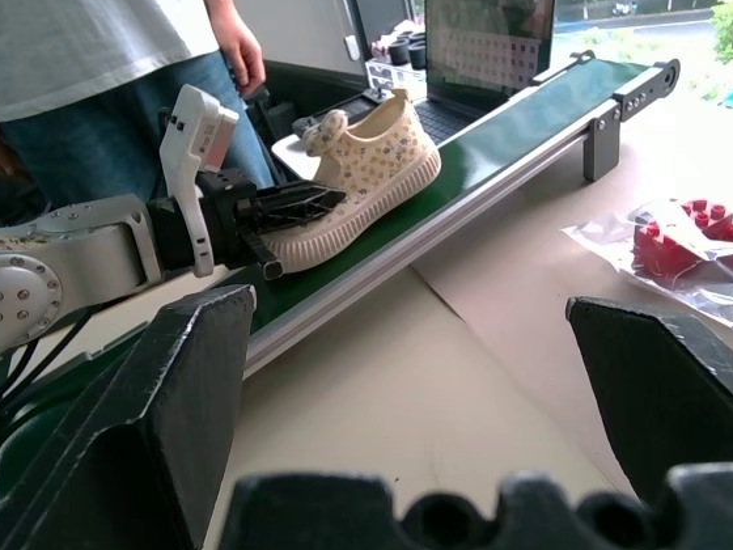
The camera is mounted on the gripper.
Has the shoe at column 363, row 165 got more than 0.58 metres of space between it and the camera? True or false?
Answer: False
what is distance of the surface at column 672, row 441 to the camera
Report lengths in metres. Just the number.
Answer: 0.069
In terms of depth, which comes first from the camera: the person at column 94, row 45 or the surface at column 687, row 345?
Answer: surface at column 687, row 345
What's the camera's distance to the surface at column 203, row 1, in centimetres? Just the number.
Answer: 79.7
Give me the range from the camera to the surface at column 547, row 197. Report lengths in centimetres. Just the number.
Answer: 45.6
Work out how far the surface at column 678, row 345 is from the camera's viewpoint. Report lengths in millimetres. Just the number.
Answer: 69
